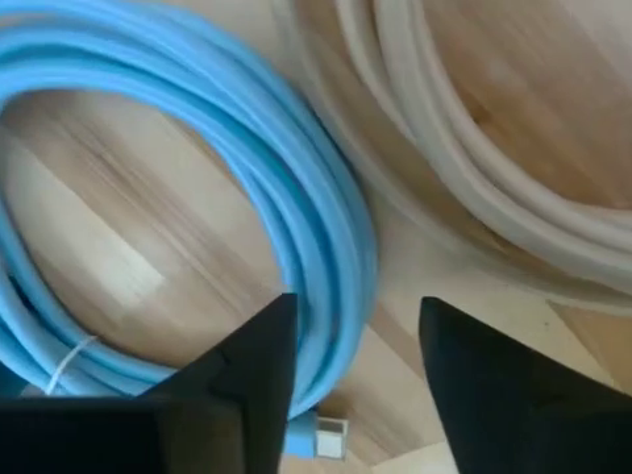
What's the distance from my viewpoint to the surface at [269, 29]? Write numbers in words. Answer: nine centimetres
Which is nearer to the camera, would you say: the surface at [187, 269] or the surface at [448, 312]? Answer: the surface at [448, 312]
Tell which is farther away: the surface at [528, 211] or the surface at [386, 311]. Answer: the surface at [386, 311]
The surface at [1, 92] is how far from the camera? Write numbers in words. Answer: ten centimetres
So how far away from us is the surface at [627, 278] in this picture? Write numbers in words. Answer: nine centimetres
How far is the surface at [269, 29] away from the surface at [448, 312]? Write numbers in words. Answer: seven centimetres
